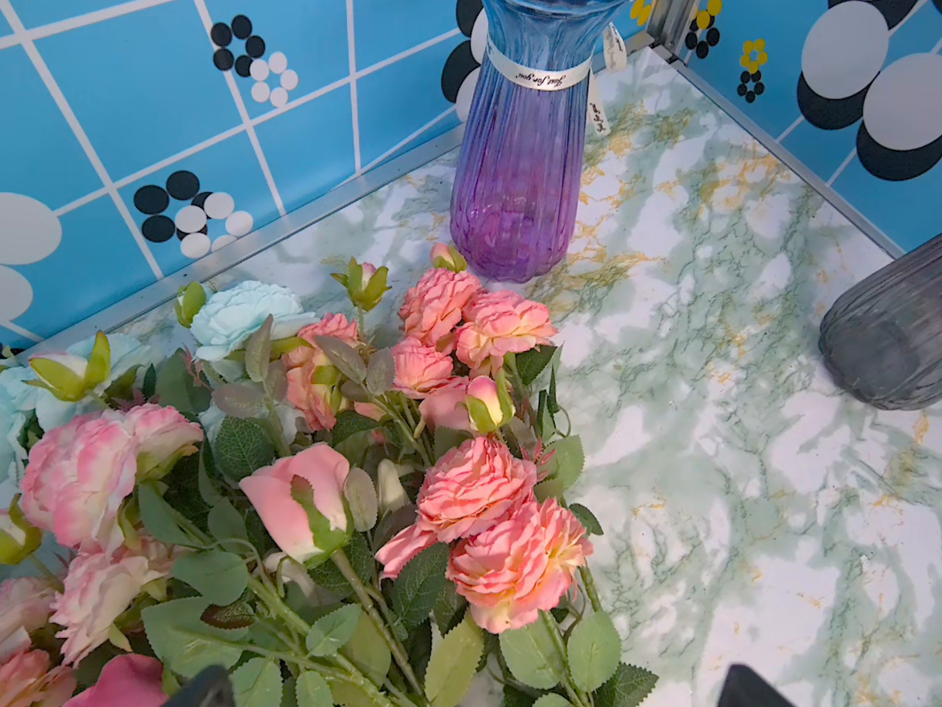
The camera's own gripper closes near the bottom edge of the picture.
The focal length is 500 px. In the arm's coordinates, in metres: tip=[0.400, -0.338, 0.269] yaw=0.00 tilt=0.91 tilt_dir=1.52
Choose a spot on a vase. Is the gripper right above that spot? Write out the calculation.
Vase: pixel (918, 330)
Where the gripper would land: (444, 670)
Offset right in the picture ≈ 0.337 m
Offset up in the picture ≈ 0.203 m
Picture right, in the arm's axes = (cos(yaw), sin(yaw)) = (cos(0.00), sin(0.00)) = (1.000, 0.000)
Picture up, in the arm's axes = (-sin(yaw), cos(yaw)) = (0.000, 1.000)
Move = offset right · picture right + offset up · picture up = 0.337 · (1.000, 0.000) + 0.203 · (0.000, 1.000) = (0.337, 0.203) m
Goal = tip + move = (0.400, -0.338) + (0.337, 0.203) = (0.737, -0.135) m
Length of the move = √(0.337² + 0.203²) = 0.393 m
Lined up (within 0.02 m)? 0.393 ≥ 0.02, so no
